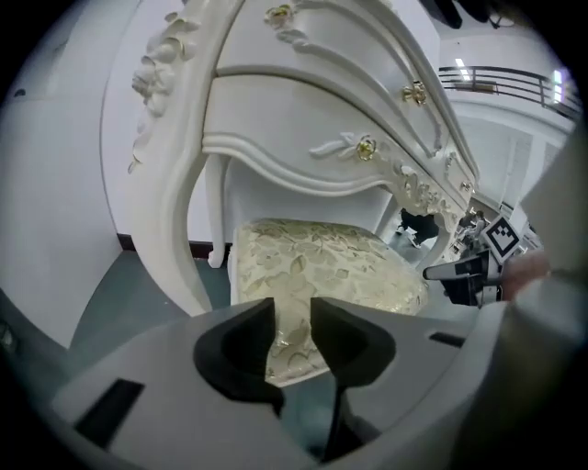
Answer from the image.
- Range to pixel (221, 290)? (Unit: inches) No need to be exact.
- 18 in
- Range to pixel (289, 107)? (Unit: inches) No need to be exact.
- 4 in
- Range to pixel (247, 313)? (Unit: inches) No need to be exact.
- 3 in
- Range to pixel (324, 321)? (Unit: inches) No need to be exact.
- 3 in
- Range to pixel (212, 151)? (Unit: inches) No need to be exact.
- 4 in
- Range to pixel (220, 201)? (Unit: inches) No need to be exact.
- 17 in
